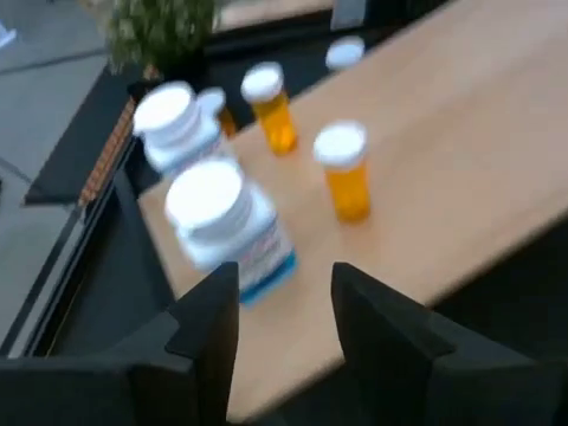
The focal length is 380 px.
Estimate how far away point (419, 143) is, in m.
0.258
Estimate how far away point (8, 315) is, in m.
1.634
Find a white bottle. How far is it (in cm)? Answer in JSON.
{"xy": [219, 207], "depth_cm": 16.9}
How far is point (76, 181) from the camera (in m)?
2.026
